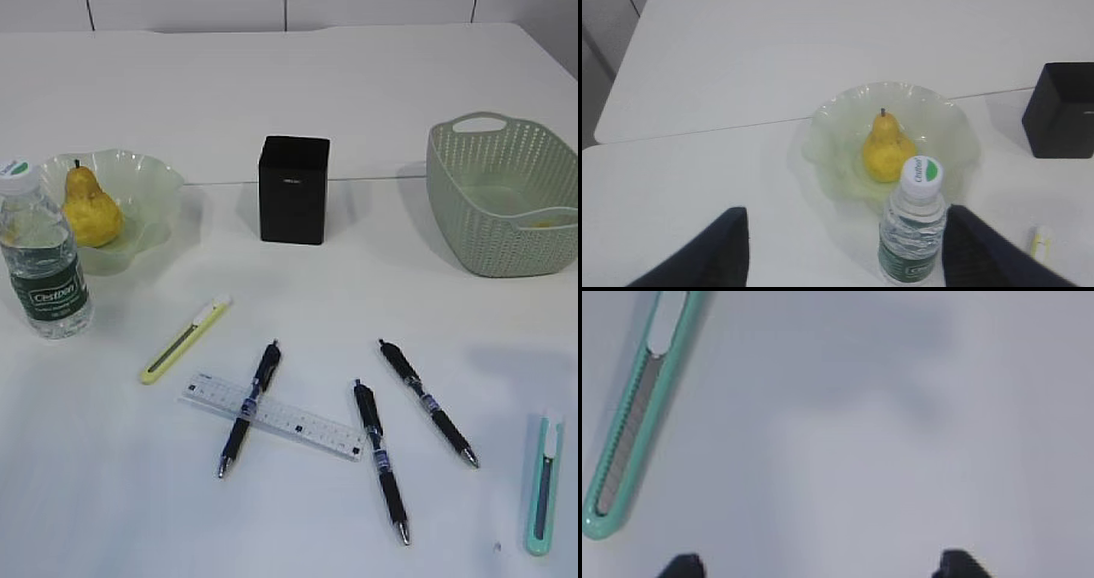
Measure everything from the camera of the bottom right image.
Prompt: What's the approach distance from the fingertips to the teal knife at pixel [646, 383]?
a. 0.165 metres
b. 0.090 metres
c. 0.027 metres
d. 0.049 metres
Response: a. 0.165 metres

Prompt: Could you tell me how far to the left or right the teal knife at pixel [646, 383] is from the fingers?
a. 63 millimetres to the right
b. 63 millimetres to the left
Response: b. 63 millimetres to the left

